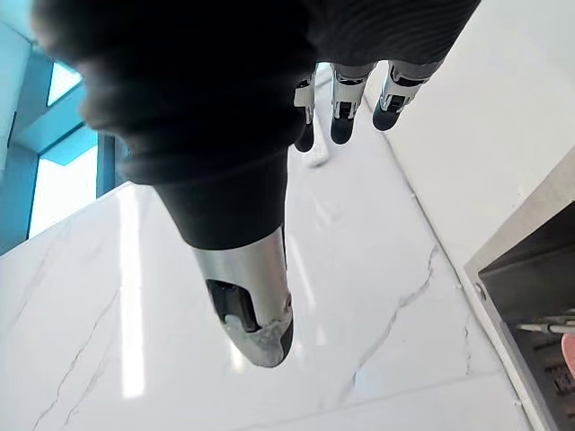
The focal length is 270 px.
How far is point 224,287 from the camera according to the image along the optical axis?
0.074m

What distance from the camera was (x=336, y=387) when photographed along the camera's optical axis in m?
0.578

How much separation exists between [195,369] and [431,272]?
22.64 inches

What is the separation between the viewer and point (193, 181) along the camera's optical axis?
0.055 m

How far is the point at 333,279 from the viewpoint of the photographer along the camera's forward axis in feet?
2.135

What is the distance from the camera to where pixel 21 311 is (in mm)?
919

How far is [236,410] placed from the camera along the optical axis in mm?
583

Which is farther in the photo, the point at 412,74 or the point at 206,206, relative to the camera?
the point at 412,74

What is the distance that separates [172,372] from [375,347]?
481 millimetres

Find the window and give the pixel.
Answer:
(58, 189)

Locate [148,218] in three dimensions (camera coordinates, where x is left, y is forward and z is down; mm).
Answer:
(425, 884, -25)

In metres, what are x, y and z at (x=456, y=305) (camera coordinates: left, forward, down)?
(-0.347, 0.539, 0.156)

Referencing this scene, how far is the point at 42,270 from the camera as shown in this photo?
0.943m

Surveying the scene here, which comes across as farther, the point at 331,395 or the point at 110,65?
the point at 331,395

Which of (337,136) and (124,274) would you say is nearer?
(337,136)

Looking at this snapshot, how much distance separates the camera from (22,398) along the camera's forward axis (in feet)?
2.602

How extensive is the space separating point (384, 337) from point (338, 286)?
13.9 centimetres

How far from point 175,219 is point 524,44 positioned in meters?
0.246
